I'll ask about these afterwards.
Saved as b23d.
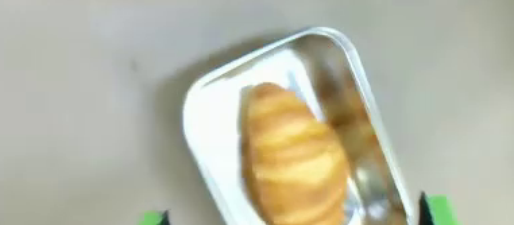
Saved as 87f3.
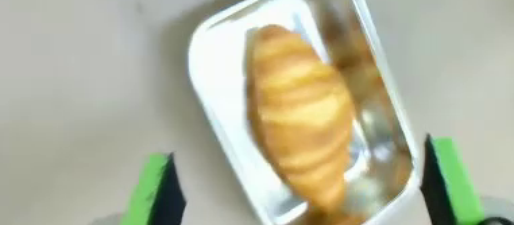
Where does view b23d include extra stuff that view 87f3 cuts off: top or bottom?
top
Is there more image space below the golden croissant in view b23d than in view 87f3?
no
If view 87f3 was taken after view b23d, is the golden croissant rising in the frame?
yes
